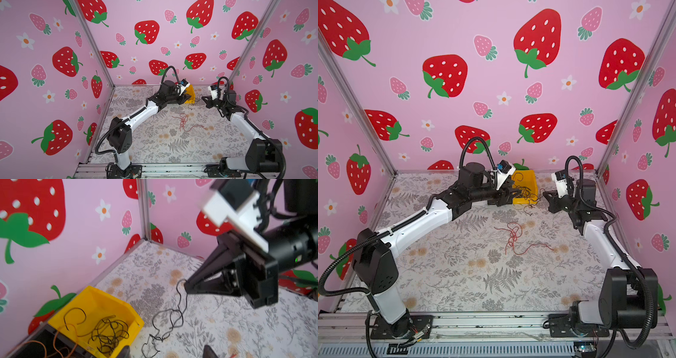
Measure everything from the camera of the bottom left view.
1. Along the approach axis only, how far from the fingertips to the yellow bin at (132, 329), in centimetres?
20.0
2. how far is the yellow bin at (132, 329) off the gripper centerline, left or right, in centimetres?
left: 8.4
